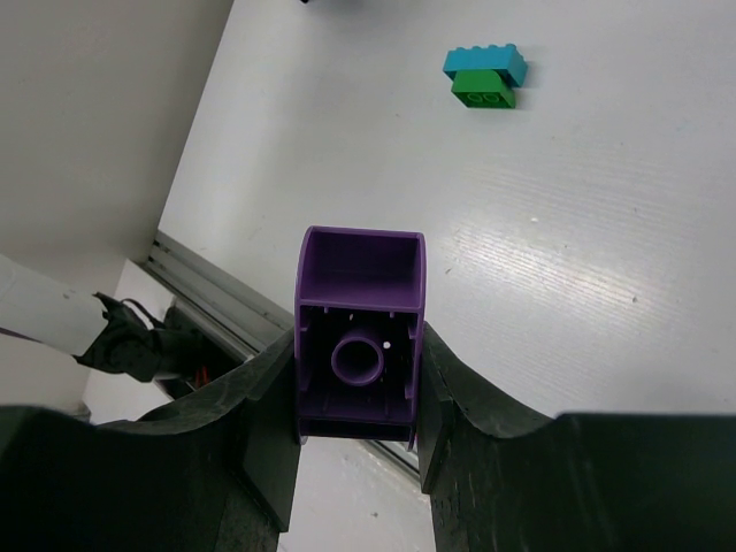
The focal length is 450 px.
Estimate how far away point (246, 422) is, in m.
0.076
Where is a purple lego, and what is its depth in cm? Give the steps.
Location: (361, 278)
Opposite edges: (352, 435), (364, 230)
Apparent size = sqrt((364 - 352)^2 + (435 - 230)^2) = 205 px
Real size ≈ 5.6 cm
Distance = focal length * real size / apparent size = 450 * 5.6 / 205 = 12.3 cm
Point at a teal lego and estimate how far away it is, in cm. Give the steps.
Location: (504, 60)
Opposite edges: (447, 57), (526, 67)
Apparent size = sqrt((526 - 447)^2 + (67 - 57)^2) = 80 px
Real size ≈ 6.8 cm
Distance = focal length * real size / apparent size = 450 * 6.8 / 80 = 38.2 cm
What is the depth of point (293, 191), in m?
0.542
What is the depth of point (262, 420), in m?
0.085
